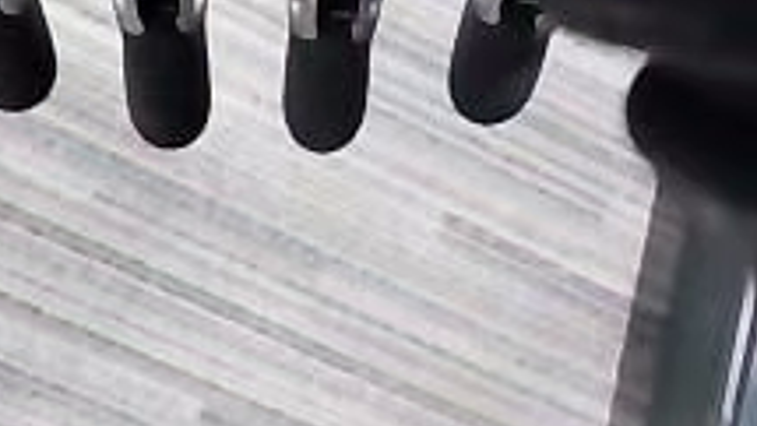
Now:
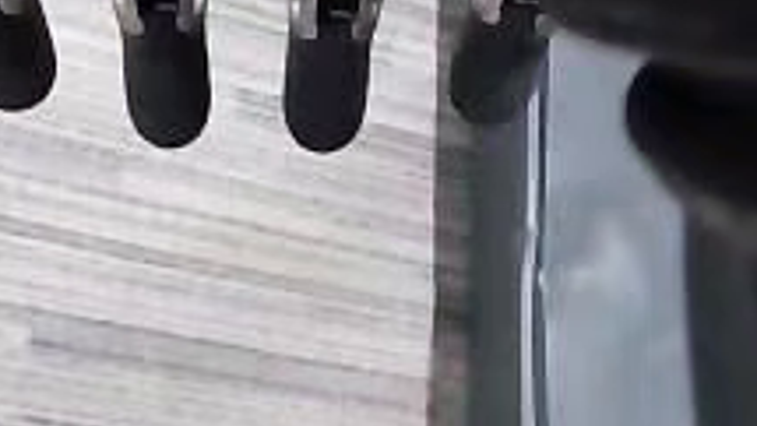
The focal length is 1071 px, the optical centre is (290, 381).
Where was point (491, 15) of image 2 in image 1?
on the gripper
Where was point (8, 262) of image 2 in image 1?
[200, 335]
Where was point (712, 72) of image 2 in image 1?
on the gripper
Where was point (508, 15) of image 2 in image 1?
on the gripper
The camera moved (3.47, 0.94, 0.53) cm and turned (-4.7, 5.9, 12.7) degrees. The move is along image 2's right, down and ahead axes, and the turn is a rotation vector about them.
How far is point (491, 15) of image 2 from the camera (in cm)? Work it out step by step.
Match in image 1: it moves with the camera, so can't triangulate
Depth ≈ 15.7 cm
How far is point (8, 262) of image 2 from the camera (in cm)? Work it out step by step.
Match in image 1: (200, 335)
Lens distortion: small
With the camera's turn undone = (200, 335) rotated by (4.7, -5.9, -12.7) degrees = (70, 280)
Shift in x = 70 − 8 = 62 px
Pixels from centre = 70 − 290 = -220 px
Depth = (focal length × move right − pixels from centre × move ahead) ÷ shift = (1071 × 3.47 − (-220) × 0.53) ÷ 62 = (3716.37 − (-116.6)) ÷ 62 = 3832.97 ÷ 62 = 61.8 cm
